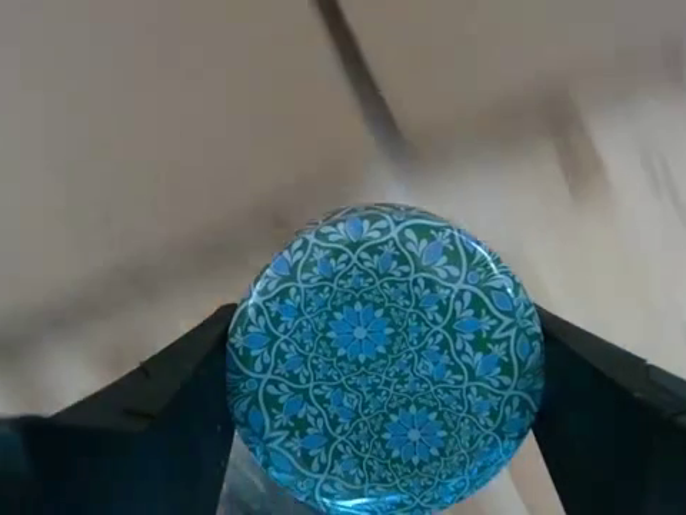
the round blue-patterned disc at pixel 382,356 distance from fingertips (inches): 0.9
